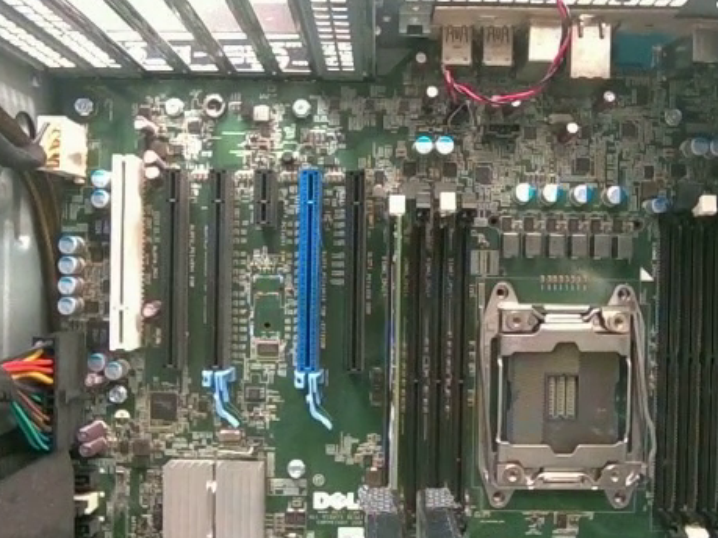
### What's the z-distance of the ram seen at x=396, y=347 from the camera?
~27.2 cm.

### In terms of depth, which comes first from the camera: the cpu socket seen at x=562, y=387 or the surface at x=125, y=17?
The surface at x=125, y=17.

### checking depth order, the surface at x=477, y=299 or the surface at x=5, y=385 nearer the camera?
The surface at x=5, y=385.

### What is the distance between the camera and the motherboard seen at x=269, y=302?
~28.3 cm.

